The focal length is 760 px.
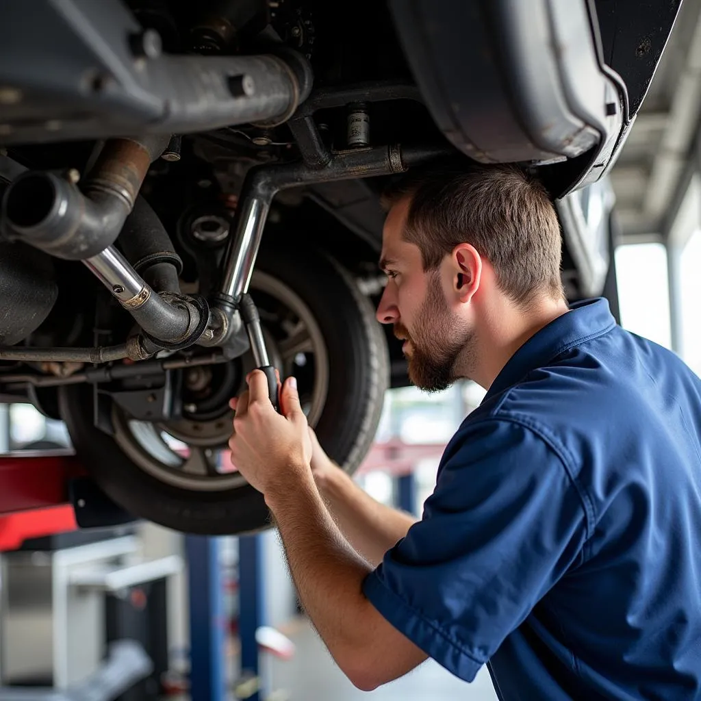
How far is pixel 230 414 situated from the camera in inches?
53.0

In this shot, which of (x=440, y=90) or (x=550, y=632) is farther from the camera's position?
(x=550, y=632)

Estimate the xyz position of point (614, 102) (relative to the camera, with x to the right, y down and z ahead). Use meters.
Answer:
(0.26, -0.24, 0.75)

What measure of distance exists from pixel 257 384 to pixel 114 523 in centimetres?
64

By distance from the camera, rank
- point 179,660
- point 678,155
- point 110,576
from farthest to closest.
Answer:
point 678,155 > point 179,660 > point 110,576

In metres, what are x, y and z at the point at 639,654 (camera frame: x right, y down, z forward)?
(0.29, 0.30, 0.76)

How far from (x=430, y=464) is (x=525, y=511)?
6.92 meters

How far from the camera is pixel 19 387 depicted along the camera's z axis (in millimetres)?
1375

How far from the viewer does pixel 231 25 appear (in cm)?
75

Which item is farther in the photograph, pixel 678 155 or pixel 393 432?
pixel 393 432

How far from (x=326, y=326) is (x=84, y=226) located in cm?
73

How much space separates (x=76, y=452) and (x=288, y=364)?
0.44m

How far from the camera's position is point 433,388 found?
3.56ft

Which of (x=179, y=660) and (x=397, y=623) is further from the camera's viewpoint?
(x=179, y=660)

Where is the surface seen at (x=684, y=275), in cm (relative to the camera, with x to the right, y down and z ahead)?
(339, -76, 773)

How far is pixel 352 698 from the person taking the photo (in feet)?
11.7

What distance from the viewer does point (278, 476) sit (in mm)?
976

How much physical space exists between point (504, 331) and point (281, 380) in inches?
19.9

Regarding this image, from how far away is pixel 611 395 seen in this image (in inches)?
31.0

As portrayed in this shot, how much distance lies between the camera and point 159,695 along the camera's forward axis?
11.5 feet

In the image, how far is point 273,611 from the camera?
15.8 ft

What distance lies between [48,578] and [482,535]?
8.55 ft

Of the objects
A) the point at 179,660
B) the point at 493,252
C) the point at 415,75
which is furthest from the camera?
the point at 179,660
